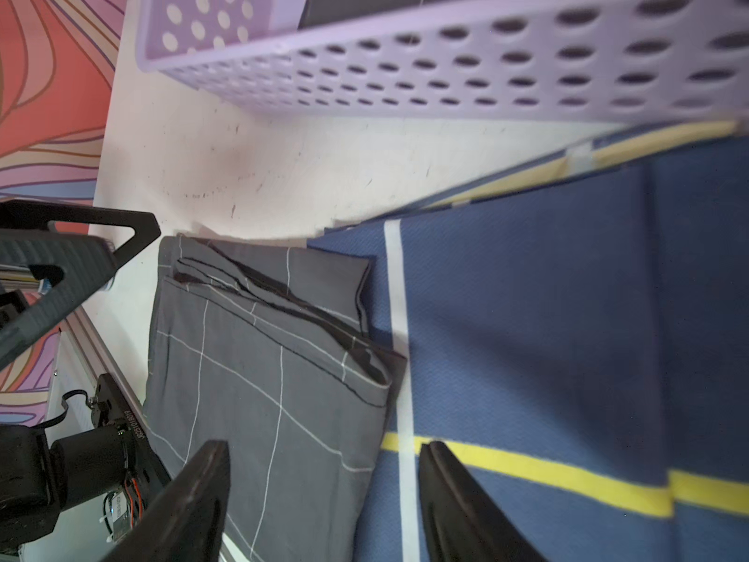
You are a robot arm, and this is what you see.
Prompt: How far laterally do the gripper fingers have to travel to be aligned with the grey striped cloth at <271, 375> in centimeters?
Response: 4 centimeters to the left

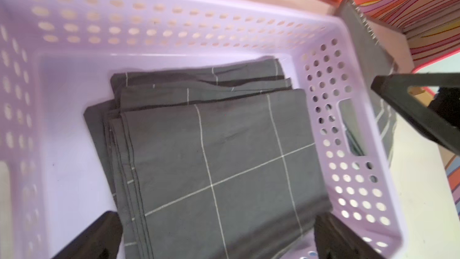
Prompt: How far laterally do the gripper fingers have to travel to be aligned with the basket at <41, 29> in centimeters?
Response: 12 centimeters to the left

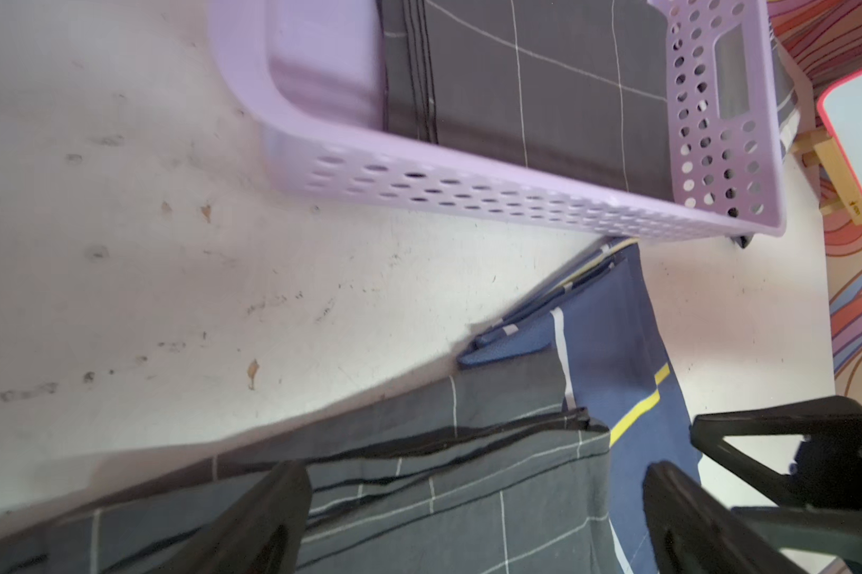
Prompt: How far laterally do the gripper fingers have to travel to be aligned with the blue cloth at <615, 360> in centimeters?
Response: 10 centimeters to the right

